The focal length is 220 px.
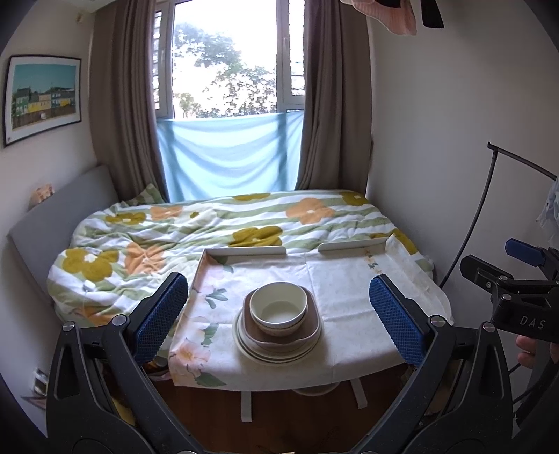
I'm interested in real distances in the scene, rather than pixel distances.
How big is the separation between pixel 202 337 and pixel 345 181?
161.5 cm

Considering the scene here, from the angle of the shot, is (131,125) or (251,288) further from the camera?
(131,125)

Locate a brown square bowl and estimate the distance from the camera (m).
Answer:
(307,332), 0.403 m

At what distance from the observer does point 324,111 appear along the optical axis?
1424mm

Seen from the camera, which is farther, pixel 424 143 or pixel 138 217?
pixel 138 217

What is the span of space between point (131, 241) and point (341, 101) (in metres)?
1.71

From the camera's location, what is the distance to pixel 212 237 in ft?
3.79

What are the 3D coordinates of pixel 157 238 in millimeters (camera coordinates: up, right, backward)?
(-127, -692, -1084)

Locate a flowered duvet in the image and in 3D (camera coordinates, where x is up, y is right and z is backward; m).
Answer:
[217,231], at (-0.088, -0.360, -1.214)

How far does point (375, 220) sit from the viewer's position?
4.333ft

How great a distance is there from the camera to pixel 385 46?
1059 millimetres

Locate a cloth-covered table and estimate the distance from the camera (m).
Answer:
[349, 300], 0.522 m

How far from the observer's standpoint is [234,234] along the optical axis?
1.18 m

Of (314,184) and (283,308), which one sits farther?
(314,184)

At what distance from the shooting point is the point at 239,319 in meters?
0.46

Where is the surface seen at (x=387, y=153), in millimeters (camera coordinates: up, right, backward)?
(457, 793, -1382)

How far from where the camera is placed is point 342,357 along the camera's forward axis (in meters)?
0.37

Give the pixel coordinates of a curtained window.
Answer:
(231, 105)

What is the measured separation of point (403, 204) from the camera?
4.111ft

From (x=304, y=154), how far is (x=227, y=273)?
1.19 metres

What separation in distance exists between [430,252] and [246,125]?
1532mm

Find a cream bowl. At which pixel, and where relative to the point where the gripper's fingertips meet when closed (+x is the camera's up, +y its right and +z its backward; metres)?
(278, 306), offset (-0.179, 0.000, -0.344)
